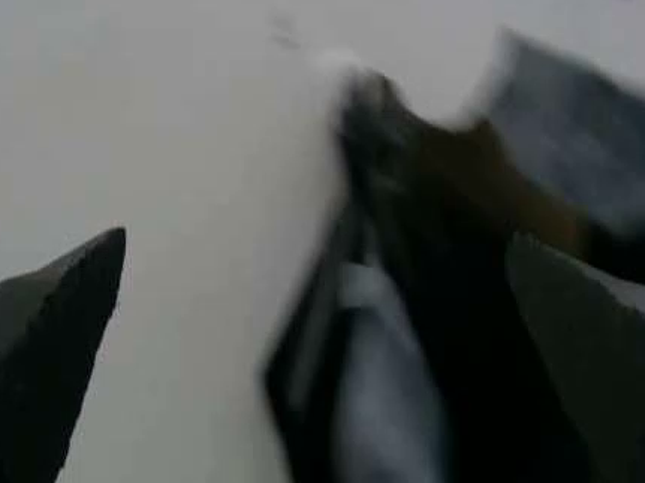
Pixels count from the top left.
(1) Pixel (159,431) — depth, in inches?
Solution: 14.1 inches
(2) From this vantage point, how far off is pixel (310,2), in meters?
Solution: 0.468 meters
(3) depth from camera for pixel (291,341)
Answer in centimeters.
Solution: 41.4 centimeters
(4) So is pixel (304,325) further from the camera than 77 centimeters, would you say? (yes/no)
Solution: no
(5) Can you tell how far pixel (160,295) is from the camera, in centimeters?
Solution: 36.9 centimeters
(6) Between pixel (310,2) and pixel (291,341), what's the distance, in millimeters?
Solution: 243 millimeters
